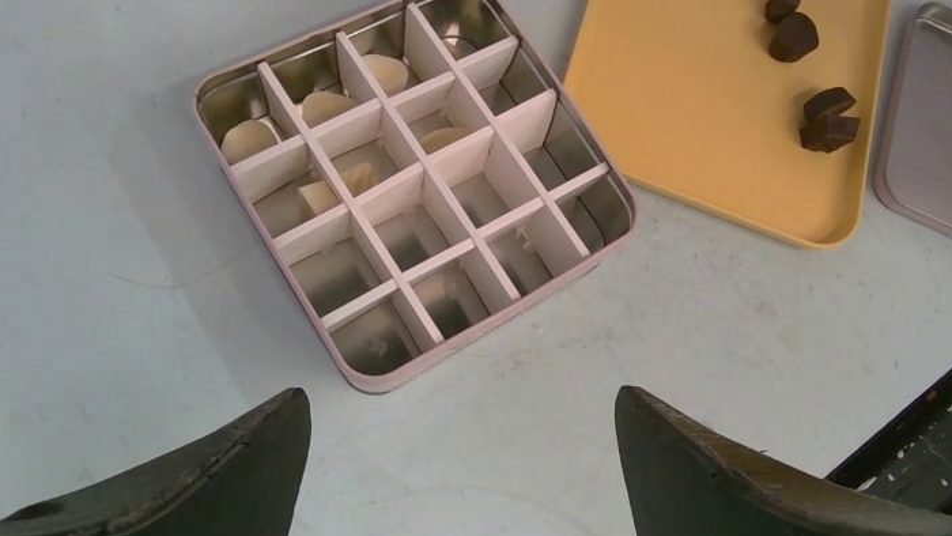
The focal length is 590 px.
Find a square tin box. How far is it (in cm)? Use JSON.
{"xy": [502, 316], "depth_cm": 29.9}
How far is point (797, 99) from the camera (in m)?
0.422
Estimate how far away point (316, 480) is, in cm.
31.6
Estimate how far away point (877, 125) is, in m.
0.431
